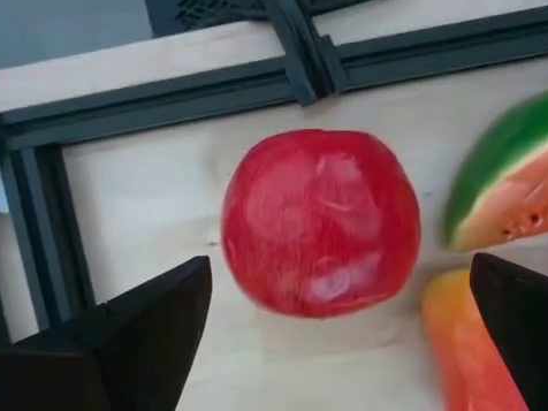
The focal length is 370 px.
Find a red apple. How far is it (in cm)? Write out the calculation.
Position in the image: (321, 221)
Opposite edges: (221, 223), (419, 223)
Span in the image = 419 - 221 = 198 px
Real span ~ 7.5 cm
Distance = focal length * real span / span in the image = 370 * 7.5 / 198 = 14.0 cm
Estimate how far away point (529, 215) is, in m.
0.175
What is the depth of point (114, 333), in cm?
6.3
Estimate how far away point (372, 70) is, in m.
0.177
